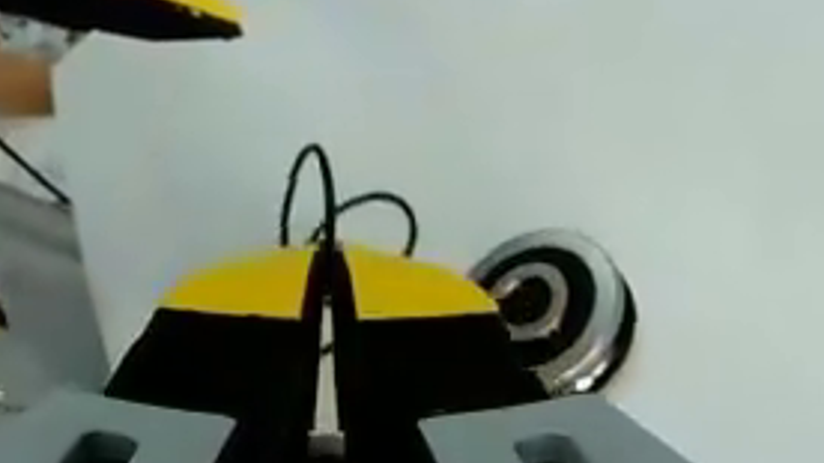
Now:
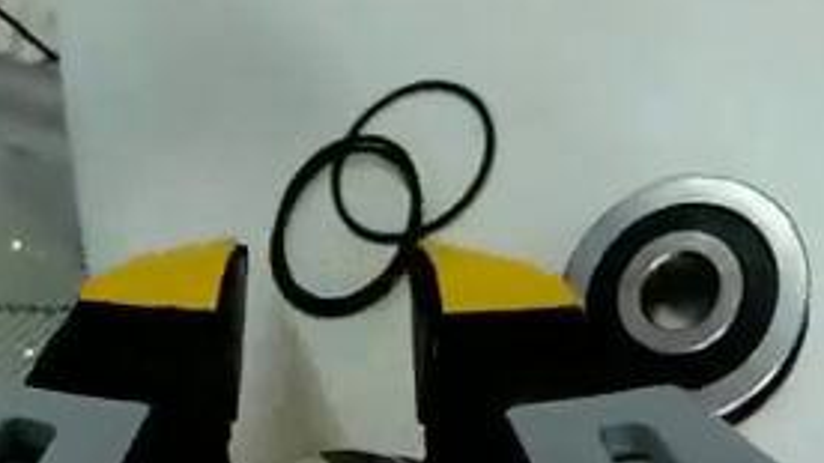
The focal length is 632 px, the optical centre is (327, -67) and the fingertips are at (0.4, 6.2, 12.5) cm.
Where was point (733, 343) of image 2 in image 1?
[564, 333]
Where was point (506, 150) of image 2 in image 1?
[423, 234]
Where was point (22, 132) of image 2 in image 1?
[26, 249]
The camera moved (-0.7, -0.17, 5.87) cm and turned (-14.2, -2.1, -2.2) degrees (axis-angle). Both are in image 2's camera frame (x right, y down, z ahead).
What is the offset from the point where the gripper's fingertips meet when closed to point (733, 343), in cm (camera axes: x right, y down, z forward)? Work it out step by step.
Match in image 1: (564, 333)
Lens distortion: too large to triangulate
Estimated depth ≈ 6.1 cm
Right of the camera ≈ 5.8 cm
Down from the camera ≈ 5.8 cm
Offset = (right, down, depth) - fingertips = (5.8, 5.8, 6.1) - (0.4, 6.2, 12.5) = (5.4, -0.4, -6.4) cm
Between the fingers? no
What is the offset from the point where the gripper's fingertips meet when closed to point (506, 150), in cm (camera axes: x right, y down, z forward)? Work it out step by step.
Match in image 1: (423, 234)
Lens distortion: too large to triangulate
Estimated depth ≈ 13.2 cm
Right of the camera ≈ 4.0 cm
Down from the camera ≈ 4.9 cm
Offset = (right, down, depth) - fingertips = (4.0, 4.9, 13.2) - (0.4, 6.2, 12.5) = (3.6, -1.3, 0.7) cm
Between the fingers? maybe
